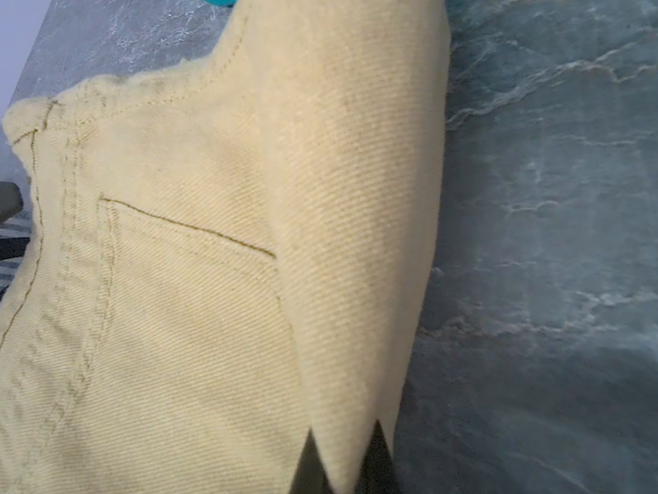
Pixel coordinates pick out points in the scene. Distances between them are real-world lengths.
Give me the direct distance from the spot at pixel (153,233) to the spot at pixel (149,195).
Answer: 14 millimetres
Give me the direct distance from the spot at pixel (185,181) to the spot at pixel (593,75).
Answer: 136 millimetres
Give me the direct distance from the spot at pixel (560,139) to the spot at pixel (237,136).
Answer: 103 millimetres
